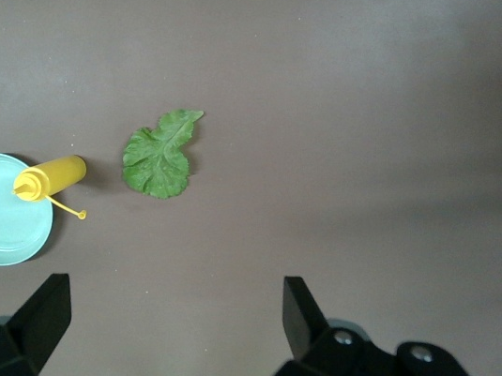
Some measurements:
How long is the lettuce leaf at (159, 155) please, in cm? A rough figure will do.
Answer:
Around 14cm
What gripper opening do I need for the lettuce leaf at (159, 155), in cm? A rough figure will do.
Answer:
Around 10cm
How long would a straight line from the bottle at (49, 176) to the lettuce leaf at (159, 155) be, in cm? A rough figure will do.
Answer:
Around 18cm
